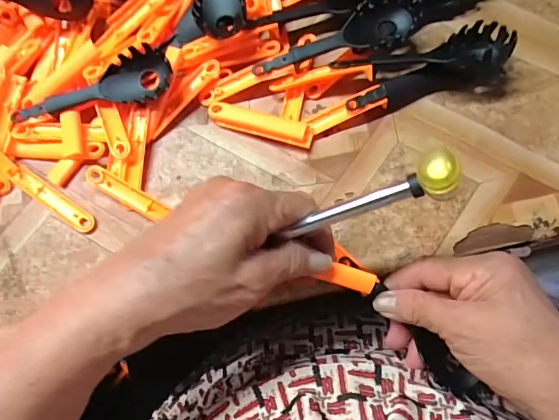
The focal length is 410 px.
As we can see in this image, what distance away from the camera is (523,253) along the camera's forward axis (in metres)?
0.295

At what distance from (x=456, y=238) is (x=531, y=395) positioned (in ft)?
0.354

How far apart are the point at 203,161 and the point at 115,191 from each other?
2.65 inches

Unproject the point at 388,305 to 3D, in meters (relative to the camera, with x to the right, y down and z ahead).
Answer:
(0.071, 0.062, 0.268)

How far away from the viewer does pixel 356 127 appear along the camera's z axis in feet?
1.016

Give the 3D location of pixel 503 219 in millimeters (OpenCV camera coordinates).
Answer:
(158, 6, 290)

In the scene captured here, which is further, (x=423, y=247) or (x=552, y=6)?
(x=552, y=6)

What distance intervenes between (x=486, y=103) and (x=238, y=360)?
0.936 feet

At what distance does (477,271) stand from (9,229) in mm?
322

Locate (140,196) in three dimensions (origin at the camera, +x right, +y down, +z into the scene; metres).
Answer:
(-0.101, -0.010, 0.296)

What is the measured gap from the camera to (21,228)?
11.90 inches

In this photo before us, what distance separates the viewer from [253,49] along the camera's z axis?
0.314 meters

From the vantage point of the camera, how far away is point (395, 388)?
256 millimetres

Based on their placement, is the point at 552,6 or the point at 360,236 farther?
the point at 552,6

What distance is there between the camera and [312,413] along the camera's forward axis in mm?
231

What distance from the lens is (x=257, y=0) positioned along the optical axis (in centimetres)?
31.9

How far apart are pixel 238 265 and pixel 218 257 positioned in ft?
0.041

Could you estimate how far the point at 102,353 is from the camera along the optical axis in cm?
18.3

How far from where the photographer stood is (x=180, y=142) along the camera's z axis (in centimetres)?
31.3

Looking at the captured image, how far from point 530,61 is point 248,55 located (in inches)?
8.52
